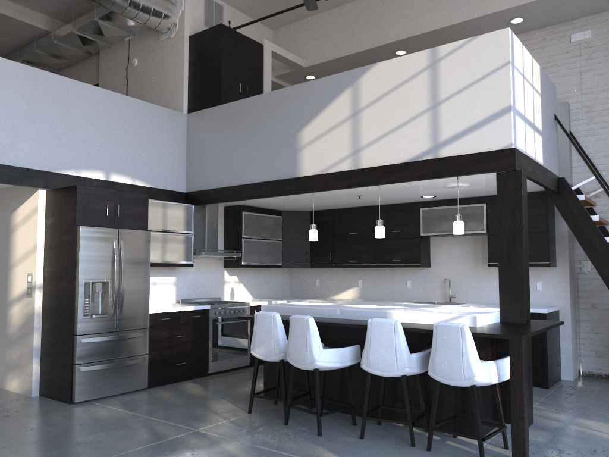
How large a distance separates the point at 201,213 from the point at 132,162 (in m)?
1.15

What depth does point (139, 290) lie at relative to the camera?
5.81m

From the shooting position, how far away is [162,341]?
6.06m

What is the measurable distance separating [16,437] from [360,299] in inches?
202

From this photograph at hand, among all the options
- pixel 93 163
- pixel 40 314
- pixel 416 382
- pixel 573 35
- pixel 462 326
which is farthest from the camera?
pixel 573 35

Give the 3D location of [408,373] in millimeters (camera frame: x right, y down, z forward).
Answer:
(799, 1050, 4036)

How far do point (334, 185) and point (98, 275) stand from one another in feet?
8.68

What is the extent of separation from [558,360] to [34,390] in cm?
594

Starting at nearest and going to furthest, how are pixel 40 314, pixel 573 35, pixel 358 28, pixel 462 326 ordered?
1. pixel 462 326
2. pixel 40 314
3. pixel 573 35
4. pixel 358 28

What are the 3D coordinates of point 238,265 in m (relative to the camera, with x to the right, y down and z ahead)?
(-0.96, 0.41, 7.62)

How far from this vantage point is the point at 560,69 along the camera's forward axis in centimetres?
699

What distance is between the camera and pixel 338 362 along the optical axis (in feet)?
14.2

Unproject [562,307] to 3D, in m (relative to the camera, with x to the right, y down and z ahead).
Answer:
(3.17, 0.87, 6.46)

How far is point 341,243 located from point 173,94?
128 inches

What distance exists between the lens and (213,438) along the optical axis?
13.6 feet

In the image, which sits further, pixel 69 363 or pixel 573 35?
pixel 573 35

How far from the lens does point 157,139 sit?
692cm

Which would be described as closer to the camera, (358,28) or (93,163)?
(93,163)

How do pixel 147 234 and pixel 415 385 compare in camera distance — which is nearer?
pixel 415 385

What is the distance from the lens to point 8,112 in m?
5.42

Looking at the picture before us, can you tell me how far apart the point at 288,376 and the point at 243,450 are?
1.45 metres

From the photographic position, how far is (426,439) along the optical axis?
412 cm

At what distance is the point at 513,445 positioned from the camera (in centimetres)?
360
